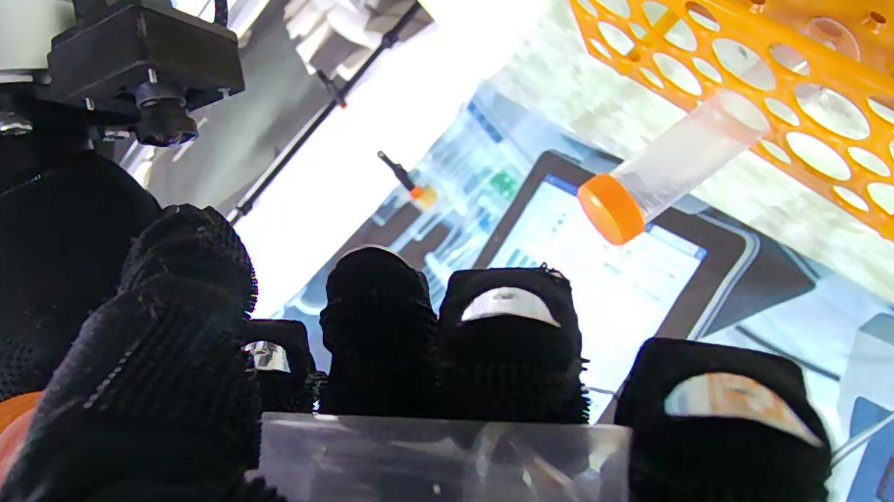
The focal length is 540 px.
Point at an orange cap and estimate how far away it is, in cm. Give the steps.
Position in the image: (607, 204)
Edges: (589, 179), (632, 237)
Span in the image = sqrt((632 - 589)^2 + (237 - 179)^2) = 72 px
Real span: about 3.3 cm
Distance = focal length * real span / span in the image = 540 * 3.3 / 72 = 24.8 cm
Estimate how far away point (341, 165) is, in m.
1.274
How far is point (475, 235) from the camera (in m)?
0.968
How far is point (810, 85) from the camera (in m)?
0.191
